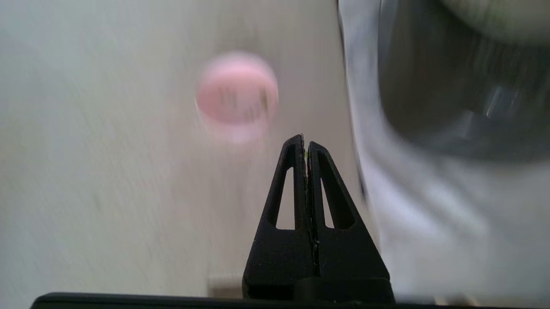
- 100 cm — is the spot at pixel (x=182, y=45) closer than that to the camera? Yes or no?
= Yes
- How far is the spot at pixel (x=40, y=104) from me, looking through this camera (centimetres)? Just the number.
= 46.0
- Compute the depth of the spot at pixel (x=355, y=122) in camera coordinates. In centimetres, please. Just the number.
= 44.7
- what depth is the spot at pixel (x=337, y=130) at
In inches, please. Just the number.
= 17.7
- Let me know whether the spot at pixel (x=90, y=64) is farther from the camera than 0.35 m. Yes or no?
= Yes
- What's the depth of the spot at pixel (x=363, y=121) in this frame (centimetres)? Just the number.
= 44.7
